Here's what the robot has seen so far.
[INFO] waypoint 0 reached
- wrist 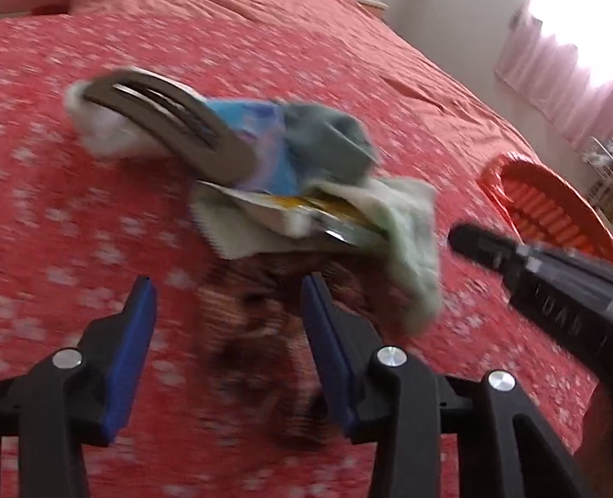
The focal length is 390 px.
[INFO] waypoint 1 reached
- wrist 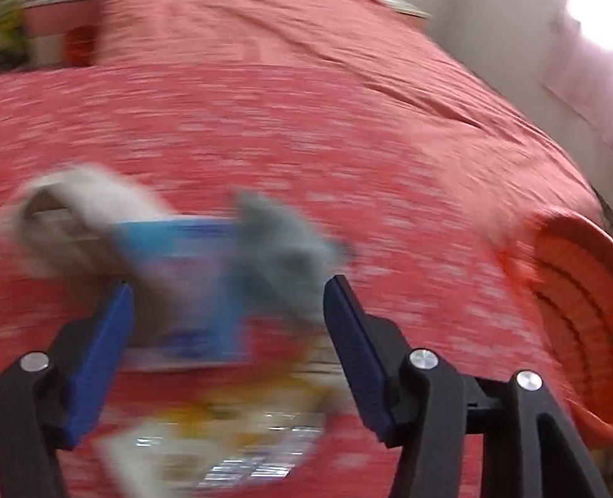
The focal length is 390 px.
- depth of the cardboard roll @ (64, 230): 0.160 meters
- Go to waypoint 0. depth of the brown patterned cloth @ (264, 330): 0.148 meters
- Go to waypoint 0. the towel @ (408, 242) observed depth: 0.179 meters
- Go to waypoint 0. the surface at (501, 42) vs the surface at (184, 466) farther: the surface at (501, 42)
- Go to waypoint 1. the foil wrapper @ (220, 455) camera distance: 0.151 meters
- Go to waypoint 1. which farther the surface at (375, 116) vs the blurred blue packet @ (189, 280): the surface at (375, 116)
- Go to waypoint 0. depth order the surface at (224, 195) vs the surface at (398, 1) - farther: the surface at (398, 1)
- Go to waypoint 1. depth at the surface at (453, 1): 2.472 meters
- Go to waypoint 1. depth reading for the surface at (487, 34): 2.364 meters
